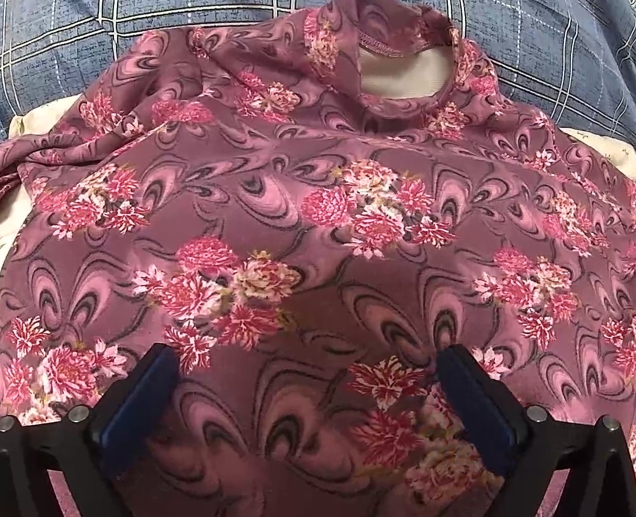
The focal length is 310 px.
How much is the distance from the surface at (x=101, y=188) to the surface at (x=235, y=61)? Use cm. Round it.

14

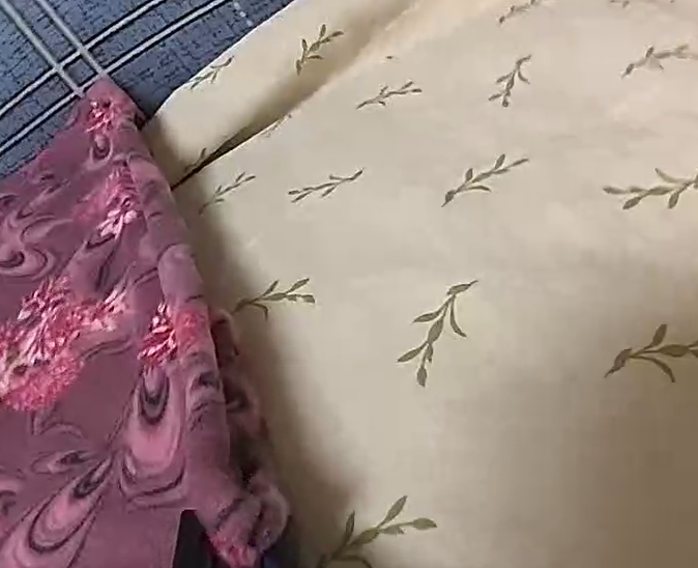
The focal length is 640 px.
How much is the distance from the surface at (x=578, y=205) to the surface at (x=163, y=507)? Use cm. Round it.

11

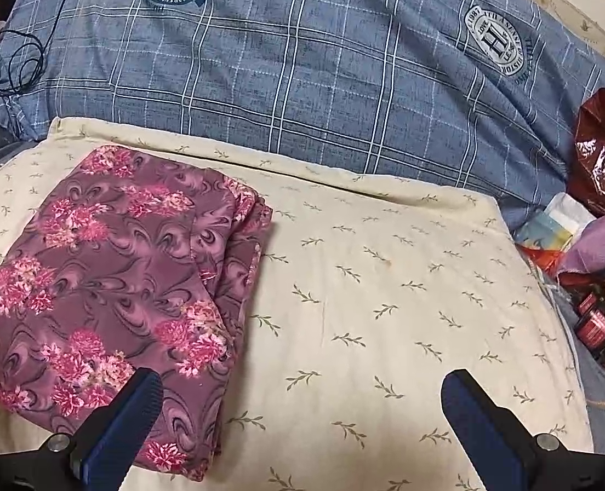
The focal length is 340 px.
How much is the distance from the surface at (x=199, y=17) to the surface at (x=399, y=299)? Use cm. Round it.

53

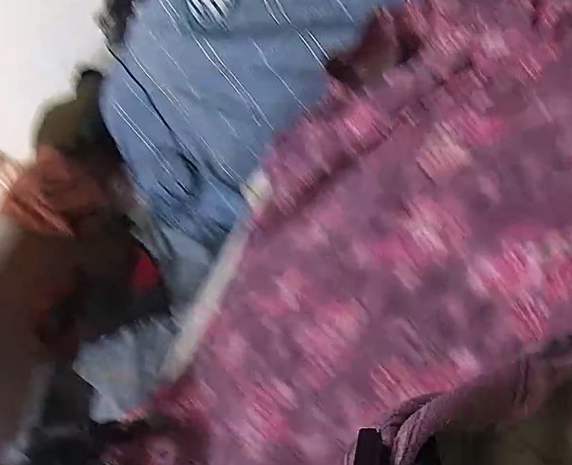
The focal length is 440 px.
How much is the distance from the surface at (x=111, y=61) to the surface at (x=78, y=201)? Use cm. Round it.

34

